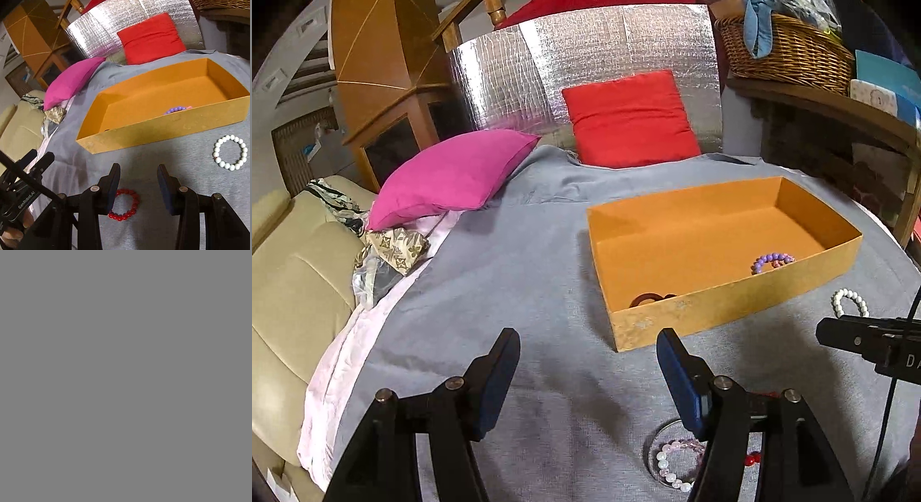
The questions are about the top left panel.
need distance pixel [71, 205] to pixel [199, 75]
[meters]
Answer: 0.394 m
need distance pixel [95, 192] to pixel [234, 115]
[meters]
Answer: 0.228 m
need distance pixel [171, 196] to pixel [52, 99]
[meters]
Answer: 0.721 m
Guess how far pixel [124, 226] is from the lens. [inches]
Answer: 5.5 in
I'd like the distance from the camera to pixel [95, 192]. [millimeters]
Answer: 68 mm
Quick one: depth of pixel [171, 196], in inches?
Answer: 2.5 in
